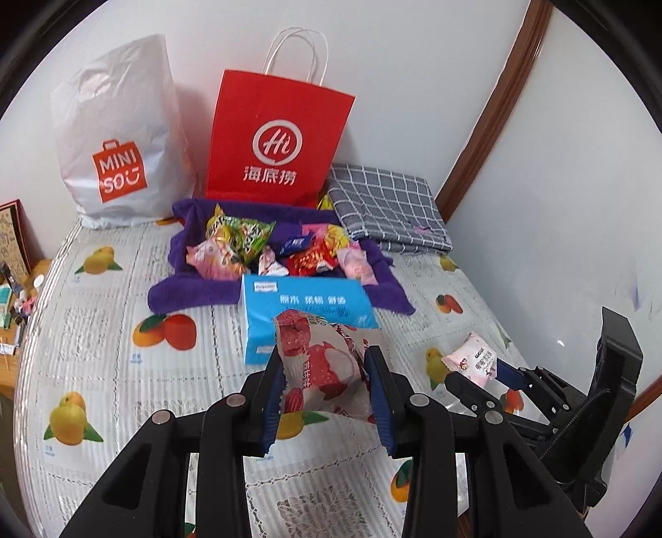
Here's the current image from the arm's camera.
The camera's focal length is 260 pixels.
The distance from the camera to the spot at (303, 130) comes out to 14.5 inches.
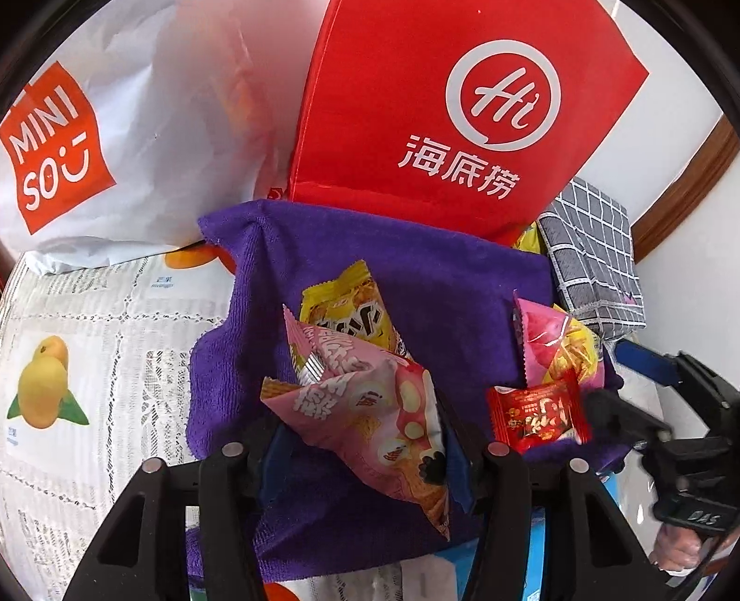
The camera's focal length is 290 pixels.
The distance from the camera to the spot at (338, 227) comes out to 7.6 inches.
